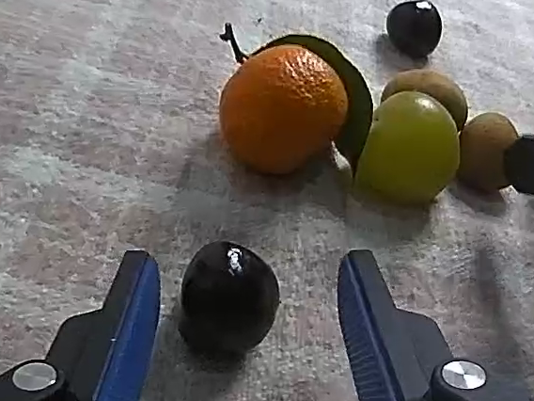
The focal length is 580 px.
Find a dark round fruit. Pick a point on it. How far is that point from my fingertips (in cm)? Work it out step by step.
Where the fingertips would meet: pixel (249, 268), depth ≈ 13.1 cm
Dark round fruit: pixel (231, 296), depth ≈ 11.9 cm
Forward = object depth − fingertip depth = 11.9 − 13.1 = -1.2 cm
Right of the fingertips ≈ -0.4 cm
Down from the fingertips ≈ 0.3 cm
Total distance = √(forward² + right² + down²) = √((-1.2)² + (-0.4)² + 0.3²) = 1.3 cm
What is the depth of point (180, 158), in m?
0.165
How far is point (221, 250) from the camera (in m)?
0.124
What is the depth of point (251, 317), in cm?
12.0
